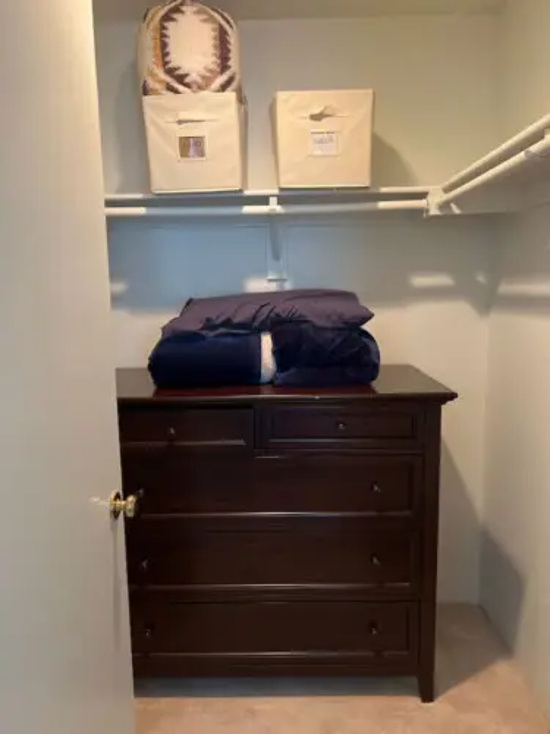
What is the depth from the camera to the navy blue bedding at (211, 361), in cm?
204.1
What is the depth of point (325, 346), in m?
2.02
